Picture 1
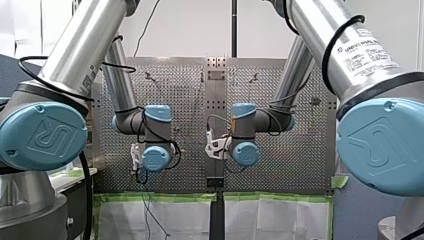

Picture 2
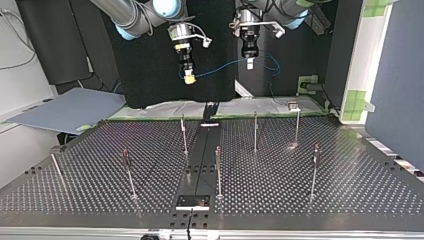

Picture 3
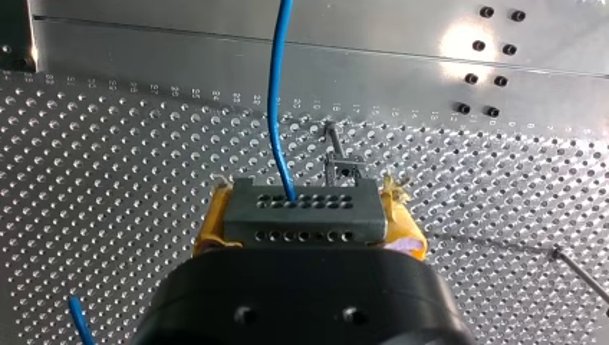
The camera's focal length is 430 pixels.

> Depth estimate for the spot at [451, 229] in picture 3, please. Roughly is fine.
~48 centimetres
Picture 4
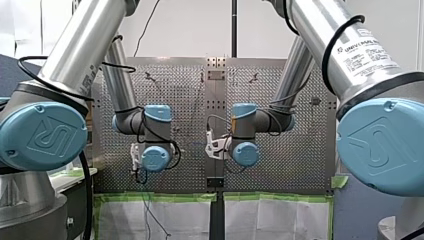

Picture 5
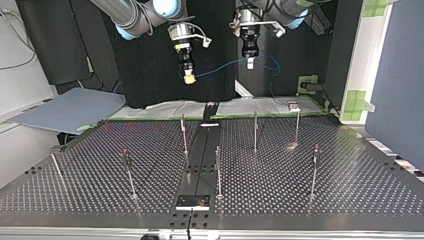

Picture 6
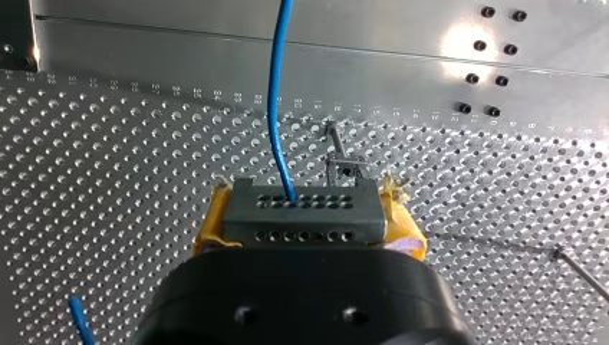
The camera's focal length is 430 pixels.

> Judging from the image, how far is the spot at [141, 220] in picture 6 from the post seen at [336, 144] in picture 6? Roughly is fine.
~24 centimetres
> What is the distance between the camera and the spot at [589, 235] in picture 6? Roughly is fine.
~49 centimetres
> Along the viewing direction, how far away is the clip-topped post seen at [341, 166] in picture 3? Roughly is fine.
~34 centimetres
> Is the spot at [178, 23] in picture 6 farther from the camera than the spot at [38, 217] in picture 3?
No
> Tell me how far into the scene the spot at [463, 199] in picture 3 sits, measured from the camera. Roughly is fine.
~47 centimetres
